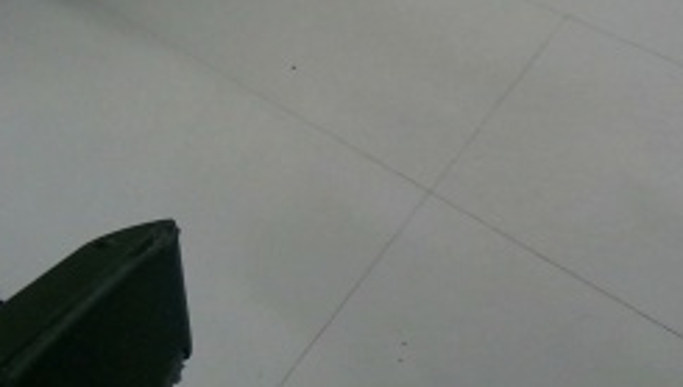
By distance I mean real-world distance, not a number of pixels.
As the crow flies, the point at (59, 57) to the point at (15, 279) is 4in.
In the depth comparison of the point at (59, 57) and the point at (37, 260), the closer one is the point at (37, 260).
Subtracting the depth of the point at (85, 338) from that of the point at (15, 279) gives 6in.
